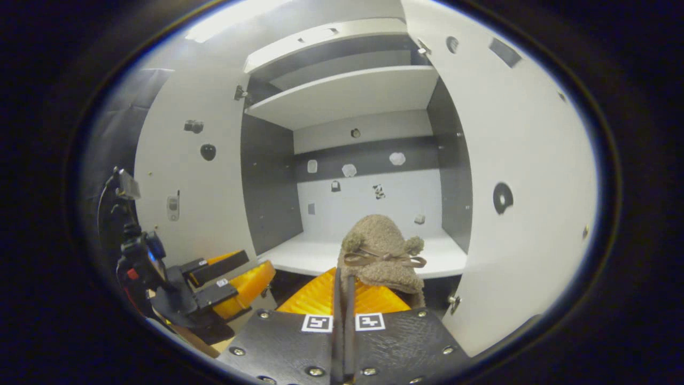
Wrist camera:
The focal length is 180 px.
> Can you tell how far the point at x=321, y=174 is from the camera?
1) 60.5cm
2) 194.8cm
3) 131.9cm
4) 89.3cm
1)
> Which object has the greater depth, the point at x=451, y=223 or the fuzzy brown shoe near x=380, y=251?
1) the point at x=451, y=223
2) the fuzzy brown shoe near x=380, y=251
1)
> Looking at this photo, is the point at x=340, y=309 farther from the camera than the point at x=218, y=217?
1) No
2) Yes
1)
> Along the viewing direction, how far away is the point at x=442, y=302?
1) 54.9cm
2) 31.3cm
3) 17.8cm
2)
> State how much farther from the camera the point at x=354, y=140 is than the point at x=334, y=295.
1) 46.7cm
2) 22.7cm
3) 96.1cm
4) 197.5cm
1)
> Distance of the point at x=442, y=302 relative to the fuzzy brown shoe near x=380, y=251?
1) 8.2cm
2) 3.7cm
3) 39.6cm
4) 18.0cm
3)
